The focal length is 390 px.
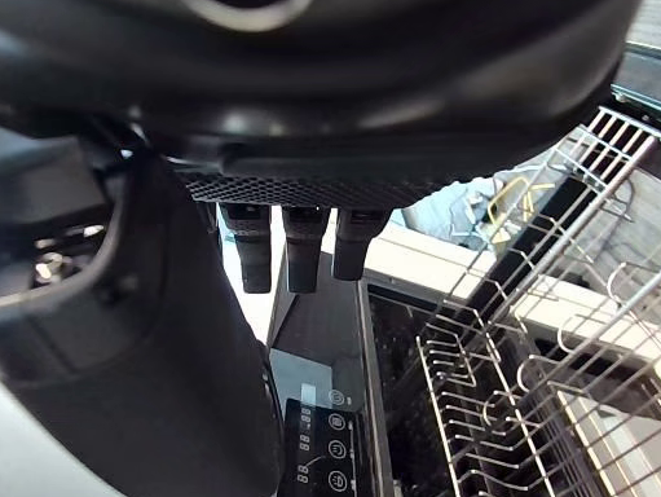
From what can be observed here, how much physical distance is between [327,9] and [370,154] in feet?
0.07

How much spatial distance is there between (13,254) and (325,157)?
47mm

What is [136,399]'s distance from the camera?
0.187 feet

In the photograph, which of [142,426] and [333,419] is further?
[333,419]

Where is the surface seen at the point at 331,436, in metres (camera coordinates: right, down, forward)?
(0.000, 0.162, 0.330)

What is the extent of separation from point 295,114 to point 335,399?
0.35 m

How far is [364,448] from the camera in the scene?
0.33 m

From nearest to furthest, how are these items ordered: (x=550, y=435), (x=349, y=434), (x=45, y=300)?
(x=45, y=300), (x=349, y=434), (x=550, y=435)

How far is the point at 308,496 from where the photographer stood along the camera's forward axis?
0.28m

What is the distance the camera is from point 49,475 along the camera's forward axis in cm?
6.0

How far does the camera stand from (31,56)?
0.04 meters

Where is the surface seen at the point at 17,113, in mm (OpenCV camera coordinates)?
(-38, -16, 44)

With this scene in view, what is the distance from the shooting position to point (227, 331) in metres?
0.07

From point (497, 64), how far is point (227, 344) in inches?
2.37

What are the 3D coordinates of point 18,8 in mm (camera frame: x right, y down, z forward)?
(-31, -24, 37)

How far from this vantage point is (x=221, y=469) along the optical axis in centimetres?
7.7

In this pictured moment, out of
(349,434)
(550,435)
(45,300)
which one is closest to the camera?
(45,300)

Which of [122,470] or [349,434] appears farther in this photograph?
[349,434]

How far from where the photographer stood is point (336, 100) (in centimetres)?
5.0

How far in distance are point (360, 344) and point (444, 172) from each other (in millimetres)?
385

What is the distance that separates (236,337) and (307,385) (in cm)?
30.8

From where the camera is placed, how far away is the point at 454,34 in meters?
0.05

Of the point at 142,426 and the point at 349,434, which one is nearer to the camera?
the point at 142,426
